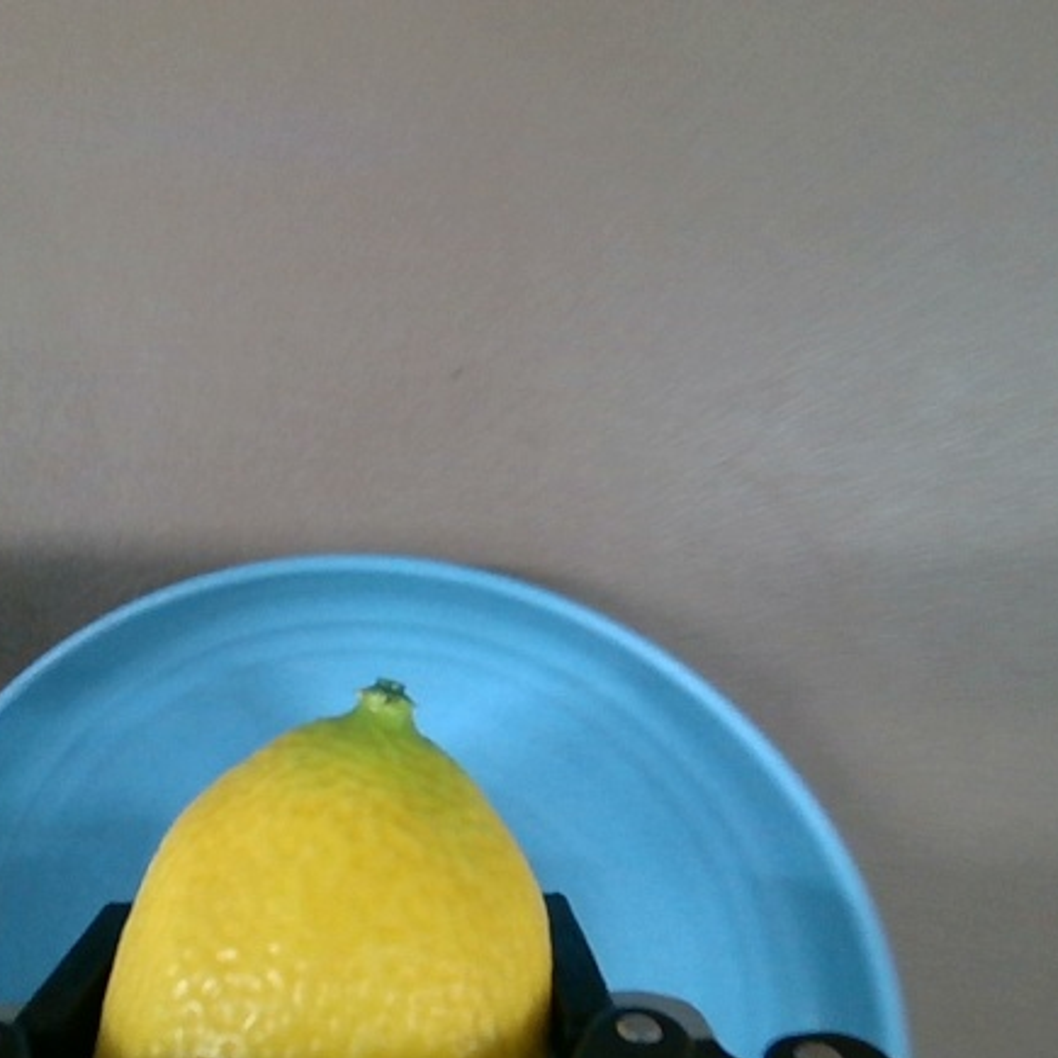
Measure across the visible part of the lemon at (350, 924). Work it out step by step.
Real size ≈ 5.6 cm
Edge pixels: (127, 924), (546, 924)
Size in the image = 546 − 127 = 419 px
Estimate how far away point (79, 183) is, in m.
0.195
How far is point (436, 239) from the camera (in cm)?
18.8
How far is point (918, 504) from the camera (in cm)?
18.1
